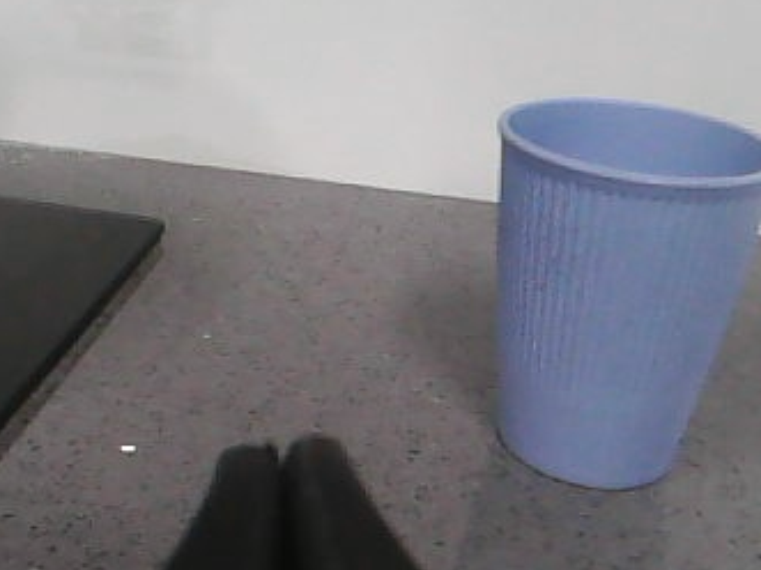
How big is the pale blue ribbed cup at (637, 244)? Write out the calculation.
Physical size ≈ 12.2 cm
Edge pixels: (632, 489), (641, 105)
Apparent size = √((641 − 632)² + (489 − 105)²) = 384 px
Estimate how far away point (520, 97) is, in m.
0.572
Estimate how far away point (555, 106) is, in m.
0.368
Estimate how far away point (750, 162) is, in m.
0.340
